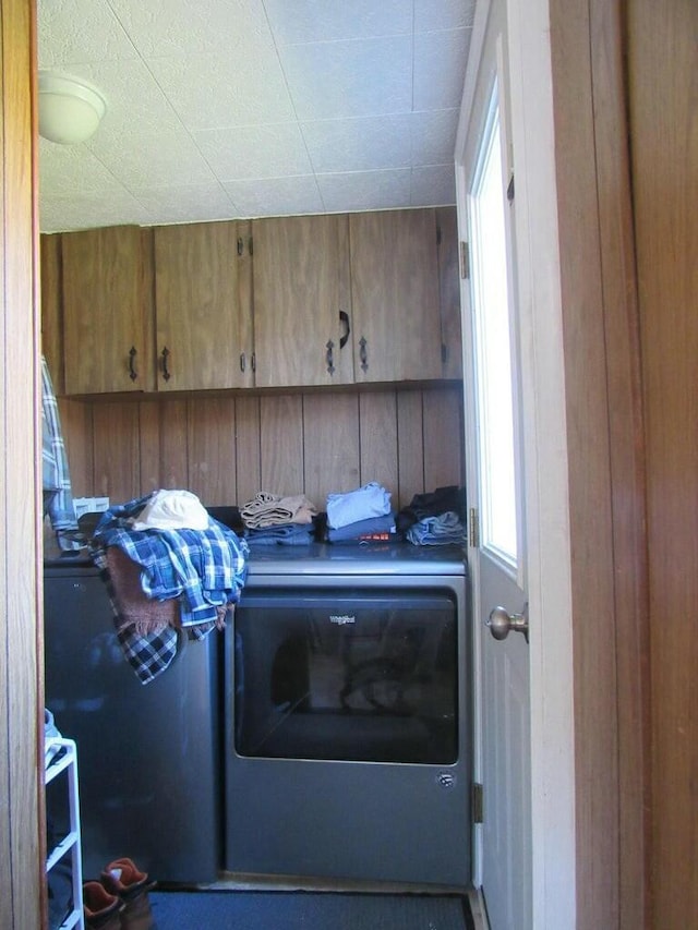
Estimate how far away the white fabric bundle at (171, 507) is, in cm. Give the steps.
Edges: (135, 519), (209, 519)
Actual span ≈ 20.1 cm
Span in pixels = 209 - 135 = 74 px
Focal length ≈ 490 px
Depth = focal length * actual span / span in pixels = 490 * 20.1 / 74 = 133.1 cm
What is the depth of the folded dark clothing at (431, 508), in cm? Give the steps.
Edges: (396, 517), (466, 503)
Actual span ≈ 25.2 cm
Span in pixels = sqrt((466 - 396)^2 + (517 - 503)^2) = 71 px
Depth = focal length * actual span / span in pixels = 490 * 25.2 / 71 = 173.9 cm
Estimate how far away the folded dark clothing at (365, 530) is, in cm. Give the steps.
Edges: (327, 540), (396, 524)
Actual span ≈ 24.4 cm
Span in pixels = sqrt((396 - 327)^2 + (540 - 524)^2) = 71 px
Depth = focal length * actual span / span in pixels = 490 * 24.4 / 71 = 168.4 cm
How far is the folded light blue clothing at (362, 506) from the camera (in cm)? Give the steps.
Edges: (326, 514), (391, 496)
Actual span ≈ 23.6 cm
Span in pixels = sqrt((391 - 326)^2 + (514 - 496)^2) = 67 px
Depth = focal length * actual span / span in pixels = 490 * 23.6 / 67 = 172.6 cm
